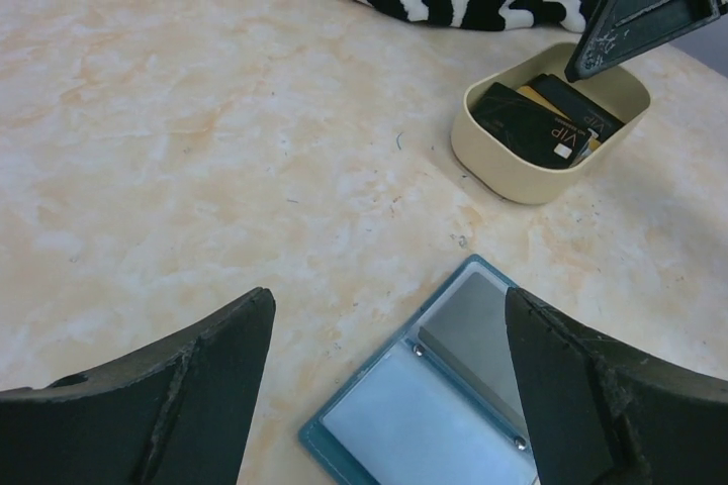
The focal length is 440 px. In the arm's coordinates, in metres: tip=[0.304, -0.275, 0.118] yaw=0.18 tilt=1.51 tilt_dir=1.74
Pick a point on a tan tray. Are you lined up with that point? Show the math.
Tan tray: at (530, 184)
Going straight down, the gripper lands at: (360, 388)
Error right in the picture ≈ 0.112 m
Error up in the picture ≈ 0.141 m
Picture right, in the arm's axes = (cos(yaw), sin(yaw)) = (cos(0.18), sin(0.18)) = (0.984, 0.179)
Picture up, in the arm's axes = (-sin(yaw), cos(yaw)) = (-0.179, 0.984)
Move = error right * picture right + error up * picture up = 0.112 * (0.984, 0.179) + 0.141 * (-0.179, 0.984) = (0.085, 0.159) m
New position = tip + move = (0.304, -0.275) + (0.085, 0.159) = (0.389, -0.116) m
Distance to move = sqrt(0.085^2 + 0.159^2) = 0.180 m
Lined up (within 0.02 m)? 0.180 >= 0.02, so no
